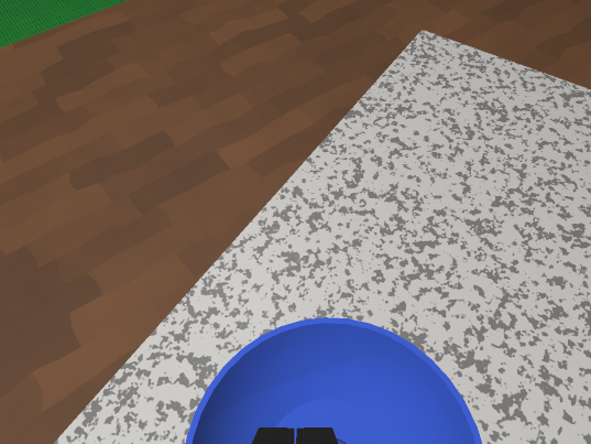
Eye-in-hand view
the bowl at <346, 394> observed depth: 0.25 metres
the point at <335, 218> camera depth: 0.32 metres
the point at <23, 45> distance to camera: 0.44 metres
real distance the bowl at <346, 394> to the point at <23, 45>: 0.42 metres
